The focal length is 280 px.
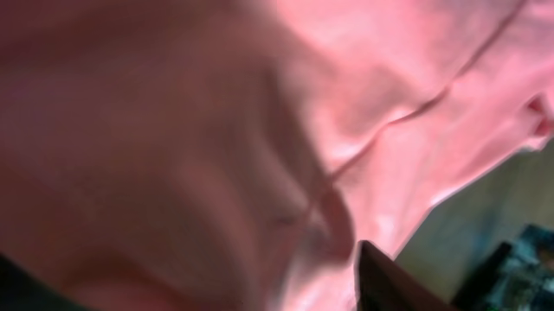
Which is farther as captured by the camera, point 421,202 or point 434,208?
point 434,208

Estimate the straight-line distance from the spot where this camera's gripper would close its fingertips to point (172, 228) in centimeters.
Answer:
3.5

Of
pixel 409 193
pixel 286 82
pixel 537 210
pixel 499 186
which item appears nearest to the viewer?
pixel 286 82

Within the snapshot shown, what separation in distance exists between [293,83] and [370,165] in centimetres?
7.0

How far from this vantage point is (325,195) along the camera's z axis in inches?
5.07

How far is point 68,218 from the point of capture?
0.223 feet

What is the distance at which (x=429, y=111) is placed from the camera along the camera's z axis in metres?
0.17

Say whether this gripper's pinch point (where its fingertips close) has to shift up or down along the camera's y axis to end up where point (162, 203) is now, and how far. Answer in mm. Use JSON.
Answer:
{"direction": "up", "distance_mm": 20}

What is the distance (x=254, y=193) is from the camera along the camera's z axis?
0.10m

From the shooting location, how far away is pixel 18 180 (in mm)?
60

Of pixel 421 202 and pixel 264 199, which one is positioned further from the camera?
pixel 421 202

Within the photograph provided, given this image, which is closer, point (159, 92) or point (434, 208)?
point (159, 92)

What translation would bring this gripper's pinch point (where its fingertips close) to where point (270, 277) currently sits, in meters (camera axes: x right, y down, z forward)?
(-0.003, 0.020, 0.027)

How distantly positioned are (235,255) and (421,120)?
0.435 ft

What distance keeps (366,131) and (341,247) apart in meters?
0.06

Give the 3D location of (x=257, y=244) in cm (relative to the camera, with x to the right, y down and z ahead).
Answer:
(-0.9, 3.6, 11.2)

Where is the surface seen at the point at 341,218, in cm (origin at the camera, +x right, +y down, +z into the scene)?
(3.1, 3.1, 14.0)

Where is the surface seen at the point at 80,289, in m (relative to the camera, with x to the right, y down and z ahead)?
(-0.053, 0.036, 0.074)

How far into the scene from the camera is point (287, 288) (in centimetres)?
13.2

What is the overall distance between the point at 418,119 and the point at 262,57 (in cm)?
11.7

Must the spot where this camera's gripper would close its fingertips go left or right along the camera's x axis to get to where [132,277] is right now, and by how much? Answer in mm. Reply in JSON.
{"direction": "left", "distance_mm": 42}

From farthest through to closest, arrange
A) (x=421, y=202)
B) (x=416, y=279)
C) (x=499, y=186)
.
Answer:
(x=499, y=186), (x=416, y=279), (x=421, y=202)

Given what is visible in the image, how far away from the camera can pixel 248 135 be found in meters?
0.10

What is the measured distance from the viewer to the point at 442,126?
18.2cm

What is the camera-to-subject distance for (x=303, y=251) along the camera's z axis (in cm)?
13.2

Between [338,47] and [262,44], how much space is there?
3.6cm

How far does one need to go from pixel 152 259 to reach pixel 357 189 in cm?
9.8
